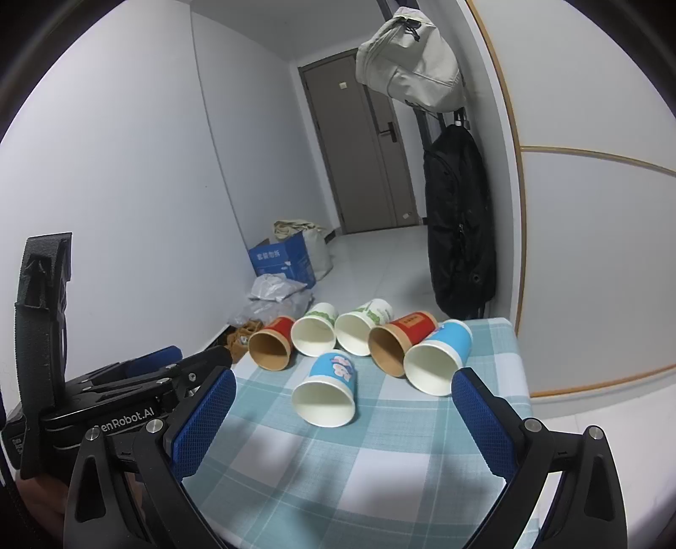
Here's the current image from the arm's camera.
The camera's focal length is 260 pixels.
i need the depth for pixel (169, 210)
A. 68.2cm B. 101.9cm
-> B. 101.9cm
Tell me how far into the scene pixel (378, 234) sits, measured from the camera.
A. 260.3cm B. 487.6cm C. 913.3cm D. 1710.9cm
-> A. 260.3cm
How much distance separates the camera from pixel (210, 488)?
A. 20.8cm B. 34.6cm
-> A. 20.8cm
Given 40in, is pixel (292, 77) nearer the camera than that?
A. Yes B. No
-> B. No
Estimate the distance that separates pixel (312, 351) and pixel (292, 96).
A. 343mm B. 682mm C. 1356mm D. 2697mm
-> D. 2697mm
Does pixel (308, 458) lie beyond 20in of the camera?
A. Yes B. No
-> B. No
